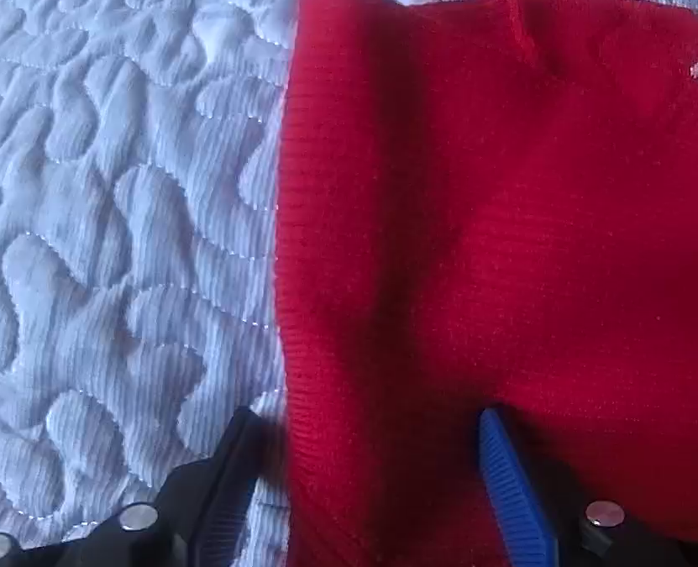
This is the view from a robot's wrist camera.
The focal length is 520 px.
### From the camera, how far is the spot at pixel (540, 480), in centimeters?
Approx. 8.3cm

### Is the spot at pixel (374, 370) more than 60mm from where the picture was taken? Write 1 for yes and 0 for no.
1

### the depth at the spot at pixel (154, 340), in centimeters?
Approx. 11.7cm

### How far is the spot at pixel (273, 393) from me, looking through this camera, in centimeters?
Approx. 11.4cm

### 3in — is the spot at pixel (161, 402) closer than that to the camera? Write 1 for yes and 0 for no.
0

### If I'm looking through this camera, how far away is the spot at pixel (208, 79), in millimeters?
Approx. 140mm

